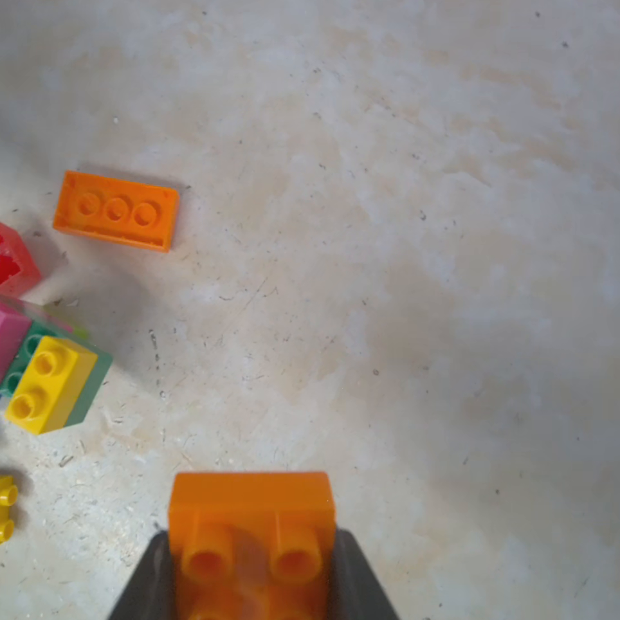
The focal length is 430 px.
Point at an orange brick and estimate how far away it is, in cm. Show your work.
Pixel: (116, 210)
Opposite edges: (59, 199), (175, 221)
Apparent size = √((175 - 59)² + (221 - 199)²) = 118 px
Actual size ≈ 6.5 cm
Distance = focal length · actual size / apparent size = 430 · 6.5 / 118 = 23.7 cm
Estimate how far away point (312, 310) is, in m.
0.233
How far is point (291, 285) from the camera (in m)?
0.235
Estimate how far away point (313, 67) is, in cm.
25.1
